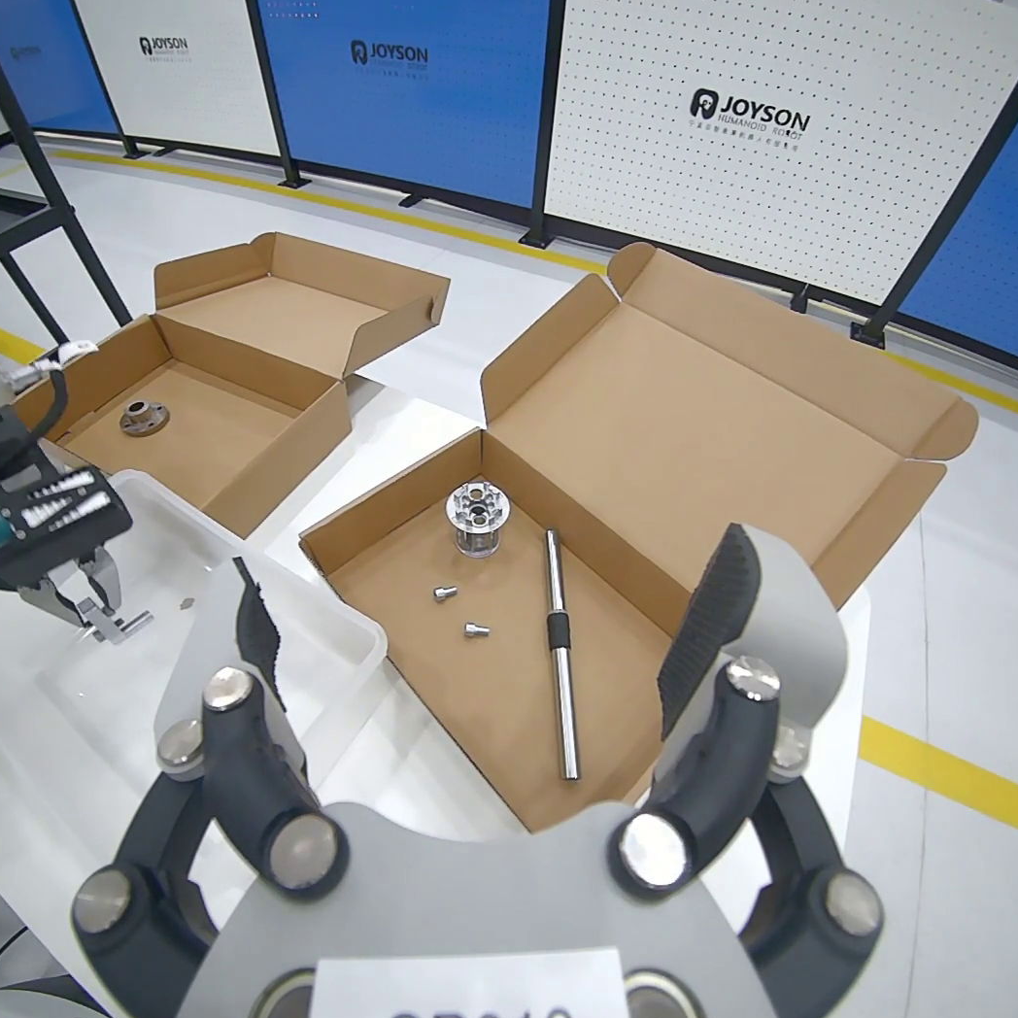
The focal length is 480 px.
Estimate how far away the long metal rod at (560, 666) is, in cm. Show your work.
True span: about 20.5 cm
Endpoints: (551, 529), (569, 780)
Apparent span = sqrt((569 - 551)^2 + (780 - 529)^2) = 252 px
Distance = focal length * true span / apparent span = 480 * 20.5 / 252 = 39.0 cm
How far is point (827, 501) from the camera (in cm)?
37.5
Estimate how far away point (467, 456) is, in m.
0.48
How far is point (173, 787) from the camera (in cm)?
7.6
